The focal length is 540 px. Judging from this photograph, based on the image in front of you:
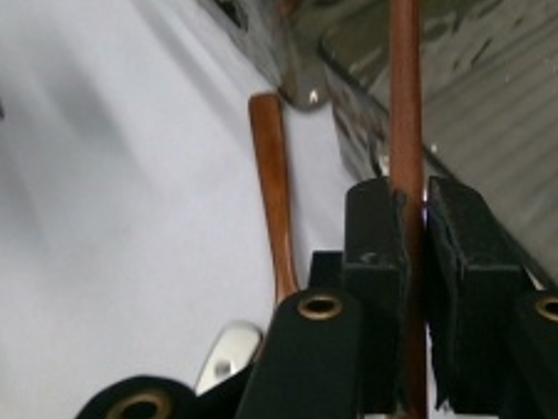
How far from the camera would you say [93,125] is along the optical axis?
29.2cm

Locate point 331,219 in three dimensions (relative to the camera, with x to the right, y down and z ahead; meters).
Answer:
(0.024, 0.004, 0.237)

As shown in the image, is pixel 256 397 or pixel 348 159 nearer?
pixel 256 397

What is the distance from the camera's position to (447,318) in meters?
0.076

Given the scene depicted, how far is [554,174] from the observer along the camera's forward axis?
223 millimetres

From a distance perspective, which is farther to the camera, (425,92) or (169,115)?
(169,115)

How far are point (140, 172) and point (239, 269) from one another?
0.075 metres

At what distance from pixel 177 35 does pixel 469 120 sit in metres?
0.171

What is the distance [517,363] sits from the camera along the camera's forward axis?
6.4 centimetres

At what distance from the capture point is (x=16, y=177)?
28.6 cm

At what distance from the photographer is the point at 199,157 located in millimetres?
268

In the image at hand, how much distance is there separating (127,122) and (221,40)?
2.69 inches

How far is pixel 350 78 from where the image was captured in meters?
0.175

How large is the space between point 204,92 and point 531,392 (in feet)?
0.819

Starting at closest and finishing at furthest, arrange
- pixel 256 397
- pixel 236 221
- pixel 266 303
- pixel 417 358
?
pixel 256 397 < pixel 417 358 < pixel 266 303 < pixel 236 221

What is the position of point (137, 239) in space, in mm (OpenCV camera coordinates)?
(-62, 13, 255)

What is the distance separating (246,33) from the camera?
0.838 ft

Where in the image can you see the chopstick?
(403, 43)
